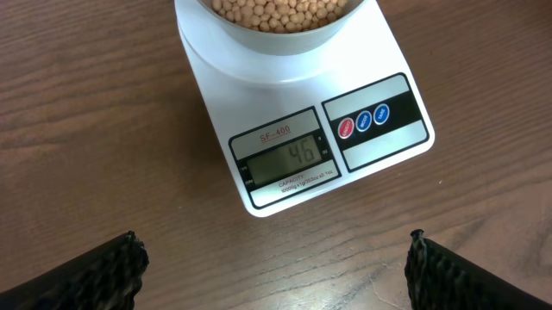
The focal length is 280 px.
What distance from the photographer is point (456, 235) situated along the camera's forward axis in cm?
21.6

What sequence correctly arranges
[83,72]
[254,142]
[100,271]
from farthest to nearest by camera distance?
[83,72]
[254,142]
[100,271]

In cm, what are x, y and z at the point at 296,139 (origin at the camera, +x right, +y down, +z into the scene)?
(1.3, -1.2, 20.5)

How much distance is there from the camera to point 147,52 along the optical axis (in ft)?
0.753

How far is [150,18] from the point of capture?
0.234 metres

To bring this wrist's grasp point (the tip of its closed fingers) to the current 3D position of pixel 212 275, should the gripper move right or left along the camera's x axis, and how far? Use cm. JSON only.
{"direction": "left", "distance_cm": 4.8}

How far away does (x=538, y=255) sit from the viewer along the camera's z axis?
0.215 metres

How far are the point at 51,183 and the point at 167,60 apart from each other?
131 mm

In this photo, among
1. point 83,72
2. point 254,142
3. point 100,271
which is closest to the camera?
point 100,271

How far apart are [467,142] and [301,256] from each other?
0.531 ft

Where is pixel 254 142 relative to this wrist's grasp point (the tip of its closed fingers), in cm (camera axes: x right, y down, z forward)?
(-1.7, -4.3, 10.7)

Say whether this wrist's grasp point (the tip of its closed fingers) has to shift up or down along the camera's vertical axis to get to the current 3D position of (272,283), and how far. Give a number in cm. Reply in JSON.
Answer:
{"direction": "down", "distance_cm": 6.2}

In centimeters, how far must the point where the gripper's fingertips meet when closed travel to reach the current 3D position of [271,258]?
12.3

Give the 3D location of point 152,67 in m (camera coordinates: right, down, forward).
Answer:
(-0.103, -0.072, 0.228)

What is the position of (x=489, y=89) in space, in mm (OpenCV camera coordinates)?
(177, -55, 232)

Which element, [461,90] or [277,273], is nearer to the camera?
[277,273]

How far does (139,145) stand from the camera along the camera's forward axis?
0.718ft

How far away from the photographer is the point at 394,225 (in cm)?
21.6

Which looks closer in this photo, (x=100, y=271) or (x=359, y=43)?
(x=100, y=271)

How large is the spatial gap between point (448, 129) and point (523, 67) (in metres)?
0.089

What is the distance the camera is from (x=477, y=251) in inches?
8.43

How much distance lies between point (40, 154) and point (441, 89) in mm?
326

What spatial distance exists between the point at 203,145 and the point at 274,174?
0.205 ft

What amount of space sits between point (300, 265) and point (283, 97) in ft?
0.413

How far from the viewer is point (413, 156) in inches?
8.79

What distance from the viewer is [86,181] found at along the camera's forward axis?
0.214 metres
